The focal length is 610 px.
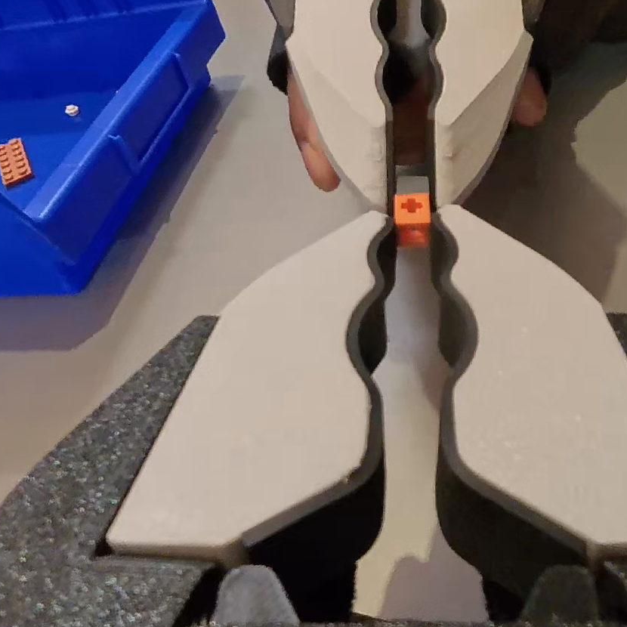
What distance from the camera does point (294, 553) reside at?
0.072m

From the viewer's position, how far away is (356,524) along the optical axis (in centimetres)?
7.6

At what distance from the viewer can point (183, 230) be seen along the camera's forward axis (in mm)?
317

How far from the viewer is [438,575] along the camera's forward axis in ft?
0.582

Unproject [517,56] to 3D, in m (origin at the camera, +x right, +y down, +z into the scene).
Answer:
(0.054, -0.067, 0.145)

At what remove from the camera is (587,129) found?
0.901 feet

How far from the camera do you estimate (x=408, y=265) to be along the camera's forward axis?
0.255 m

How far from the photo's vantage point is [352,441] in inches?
3.01

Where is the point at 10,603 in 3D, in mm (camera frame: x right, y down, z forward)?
(-27, 27, 67)

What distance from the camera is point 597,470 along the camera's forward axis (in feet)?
0.224

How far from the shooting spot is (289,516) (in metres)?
0.070
